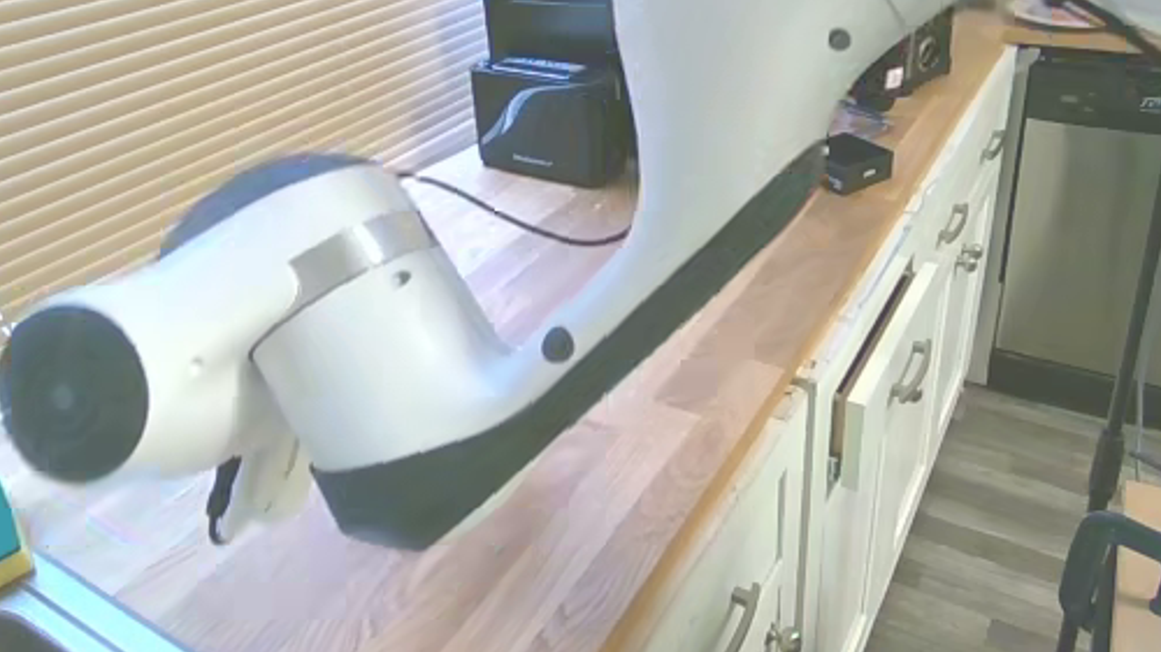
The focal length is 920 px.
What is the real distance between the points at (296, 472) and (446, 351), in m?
0.24
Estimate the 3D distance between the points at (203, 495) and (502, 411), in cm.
25.5
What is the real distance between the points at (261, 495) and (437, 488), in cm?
21.0
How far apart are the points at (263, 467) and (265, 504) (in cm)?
2.7
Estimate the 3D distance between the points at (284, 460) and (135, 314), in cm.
22.4
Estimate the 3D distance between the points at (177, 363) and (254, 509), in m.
0.20
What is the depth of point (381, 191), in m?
0.40
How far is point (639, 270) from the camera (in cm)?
33.9
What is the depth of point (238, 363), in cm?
38.3
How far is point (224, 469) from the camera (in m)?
0.50
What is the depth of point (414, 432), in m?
0.36
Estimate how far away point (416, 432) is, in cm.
36.5
